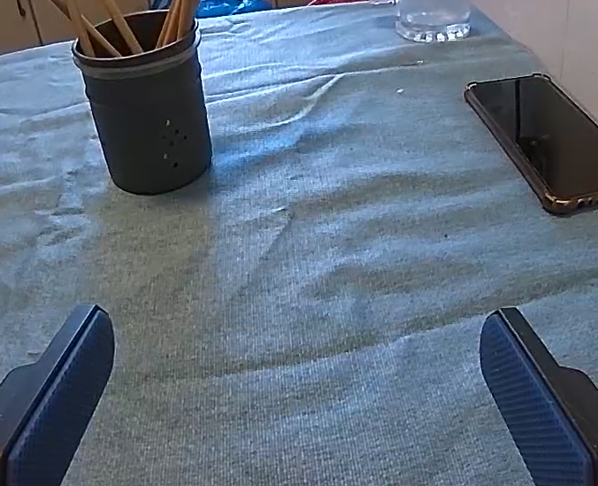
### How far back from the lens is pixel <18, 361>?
24.7 cm.

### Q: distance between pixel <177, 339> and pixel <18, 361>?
8.6 cm.

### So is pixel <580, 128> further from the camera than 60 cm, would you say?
No.

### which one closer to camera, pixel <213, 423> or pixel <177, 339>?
Pixel <213, 423>.

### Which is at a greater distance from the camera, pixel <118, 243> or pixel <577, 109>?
Pixel <577, 109>.

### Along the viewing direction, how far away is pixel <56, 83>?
50.6 cm.

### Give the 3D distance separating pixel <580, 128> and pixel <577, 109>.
2.7 cm.

